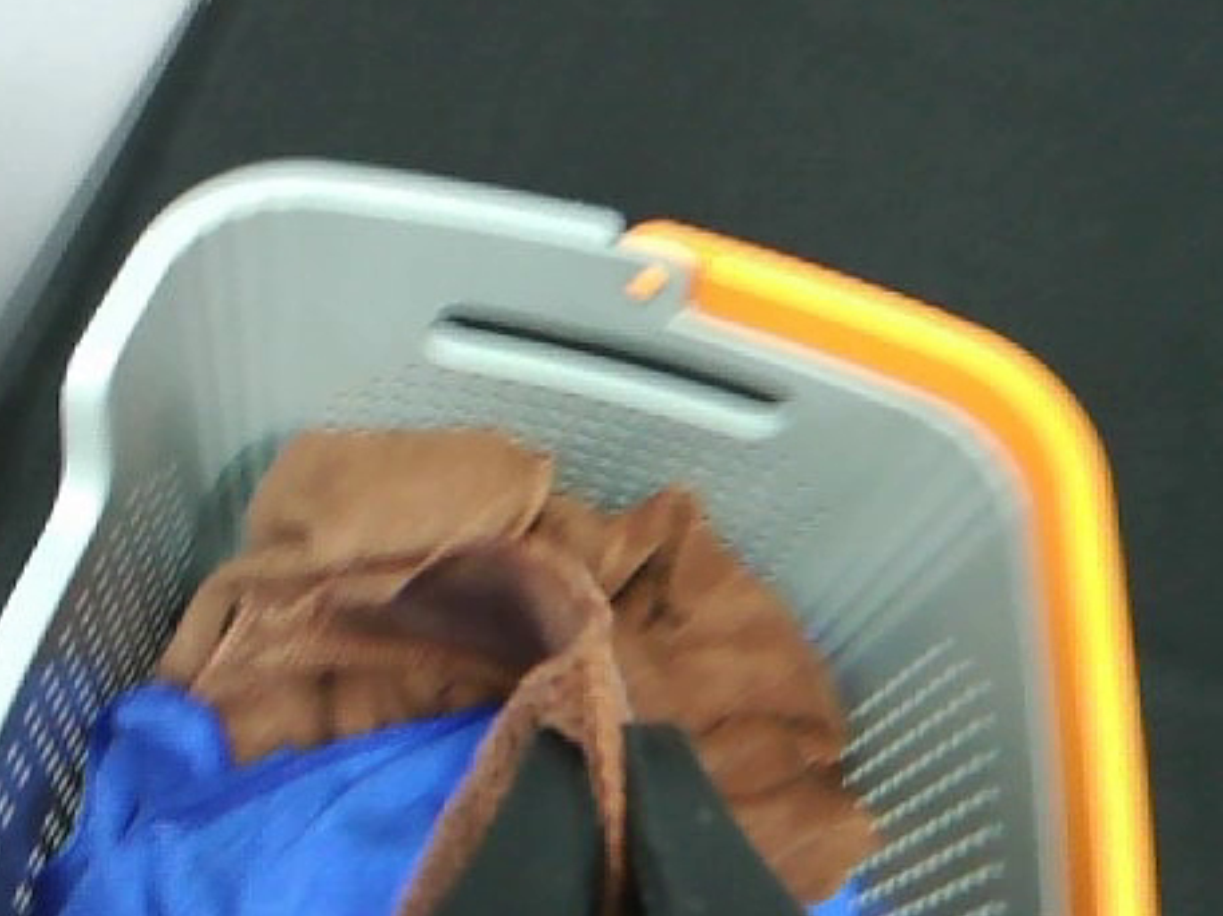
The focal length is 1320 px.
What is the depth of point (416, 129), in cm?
61.4
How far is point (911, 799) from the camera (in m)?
0.413
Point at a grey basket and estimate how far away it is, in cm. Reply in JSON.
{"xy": [298, 295], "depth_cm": 38.2}
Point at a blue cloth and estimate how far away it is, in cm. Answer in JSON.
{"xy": [215, 903], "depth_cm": 36.5}
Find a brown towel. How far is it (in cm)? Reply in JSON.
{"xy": [405, 582], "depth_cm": 42.0}
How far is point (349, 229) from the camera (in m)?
0.361
